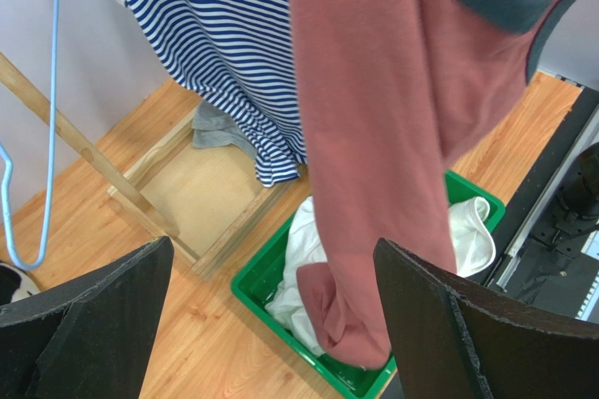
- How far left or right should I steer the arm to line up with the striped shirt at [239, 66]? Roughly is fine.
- Left: 0.05 m.
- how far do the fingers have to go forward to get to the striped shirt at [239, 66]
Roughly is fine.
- 0.38 m.
